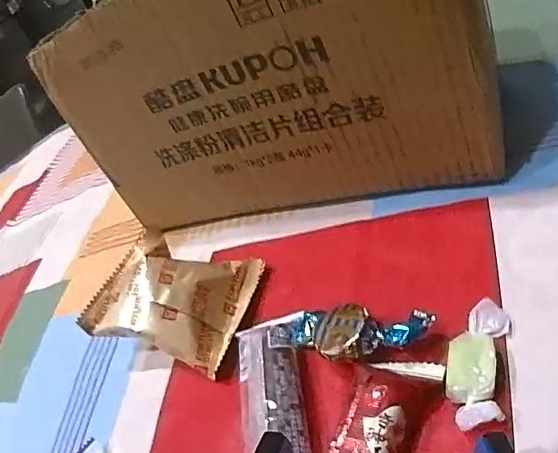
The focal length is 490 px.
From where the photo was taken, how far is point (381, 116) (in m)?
0.217

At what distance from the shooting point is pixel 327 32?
0.640 feet

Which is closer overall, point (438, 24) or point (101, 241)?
point (438, 24)

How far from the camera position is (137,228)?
1.187ft

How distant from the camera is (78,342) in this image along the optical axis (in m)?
0.294

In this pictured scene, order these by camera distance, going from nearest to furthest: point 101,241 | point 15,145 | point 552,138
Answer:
point 552,138 < point 101,241 < point 15,145

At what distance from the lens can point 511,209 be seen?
0.212 metres

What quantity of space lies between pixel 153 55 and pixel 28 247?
12.64 inches

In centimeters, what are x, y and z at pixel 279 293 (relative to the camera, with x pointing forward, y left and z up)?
(23.9, 0.0, -3.3)

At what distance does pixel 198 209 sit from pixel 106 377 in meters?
0.114

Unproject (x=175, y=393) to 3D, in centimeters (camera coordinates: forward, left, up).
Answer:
(22.3, 5.2, -7.8)

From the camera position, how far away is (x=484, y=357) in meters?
0.155

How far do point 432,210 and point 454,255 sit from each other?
0.034 meters

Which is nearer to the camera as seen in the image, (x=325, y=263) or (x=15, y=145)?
(x=325, y=263)

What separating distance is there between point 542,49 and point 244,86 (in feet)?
0.778

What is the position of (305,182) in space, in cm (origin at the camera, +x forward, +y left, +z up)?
(26.3, -1.4, 2.3)

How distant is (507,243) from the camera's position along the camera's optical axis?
0.198m

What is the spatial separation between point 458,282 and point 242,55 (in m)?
0.139

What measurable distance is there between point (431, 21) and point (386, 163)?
0.079 metres

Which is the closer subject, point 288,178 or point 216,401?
point 216,401

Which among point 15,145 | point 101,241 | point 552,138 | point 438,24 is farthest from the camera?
point 15,145

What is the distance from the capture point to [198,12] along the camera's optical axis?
8.04 inches

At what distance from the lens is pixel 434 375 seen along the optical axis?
0.161m
